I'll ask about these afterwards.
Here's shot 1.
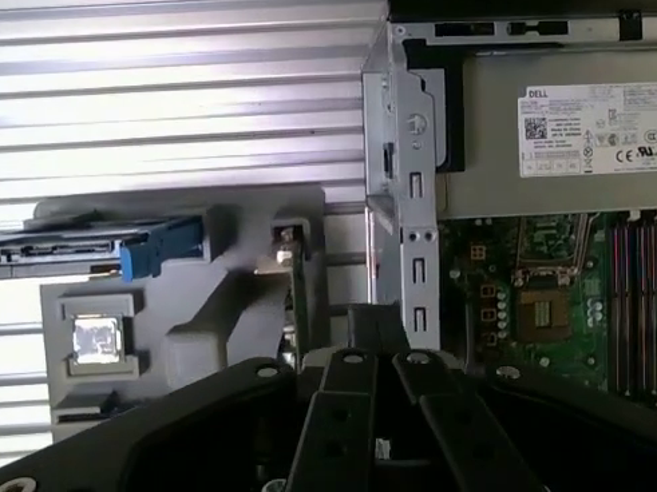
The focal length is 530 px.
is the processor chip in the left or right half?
Left.
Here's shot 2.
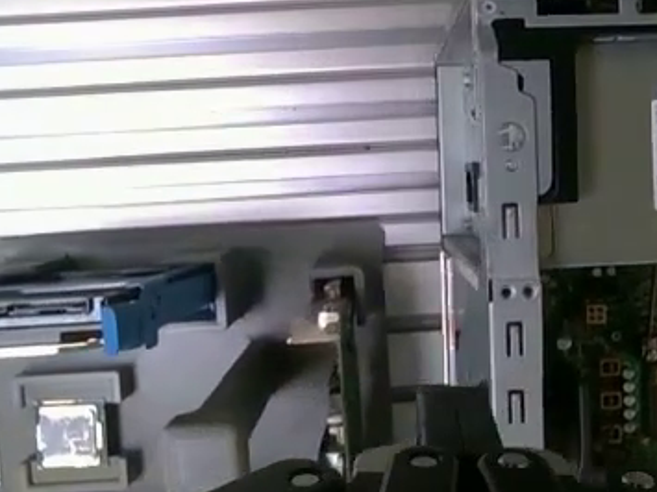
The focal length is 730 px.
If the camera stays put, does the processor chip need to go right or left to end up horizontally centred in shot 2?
Right.
